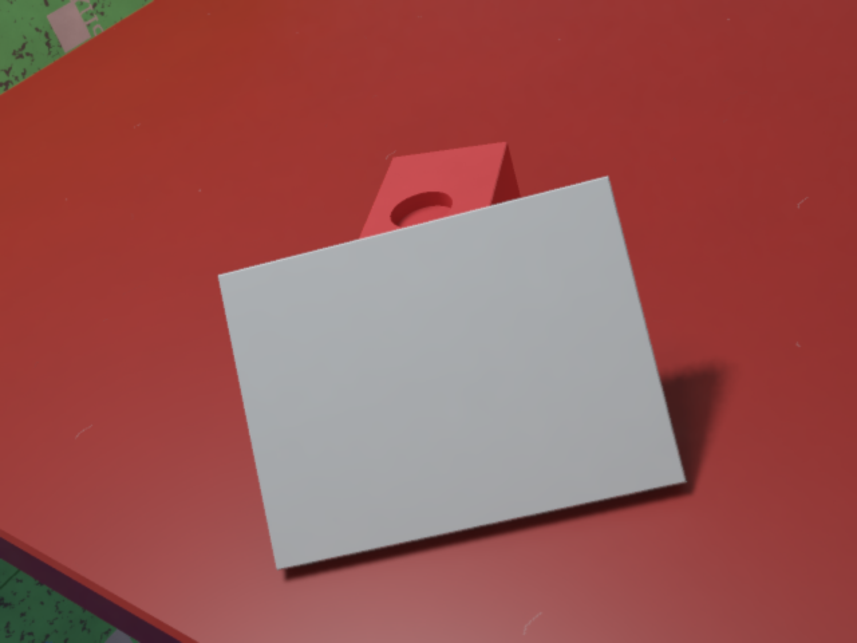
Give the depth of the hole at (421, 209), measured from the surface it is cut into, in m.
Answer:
0.007 m
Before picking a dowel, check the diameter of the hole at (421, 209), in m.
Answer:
0.026 m
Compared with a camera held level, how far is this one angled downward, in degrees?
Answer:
36 degrees
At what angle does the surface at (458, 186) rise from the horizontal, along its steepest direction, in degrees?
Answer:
0 degrees
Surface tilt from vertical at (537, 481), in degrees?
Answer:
44 degrees
